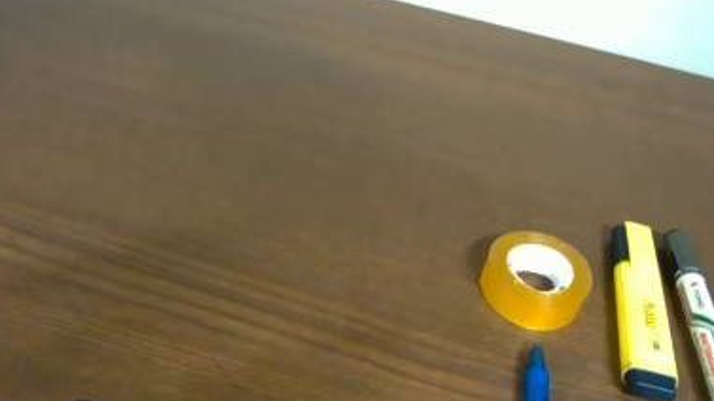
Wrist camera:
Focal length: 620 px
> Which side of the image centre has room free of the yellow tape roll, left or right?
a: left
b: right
a
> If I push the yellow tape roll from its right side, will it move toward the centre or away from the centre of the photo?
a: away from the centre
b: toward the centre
b
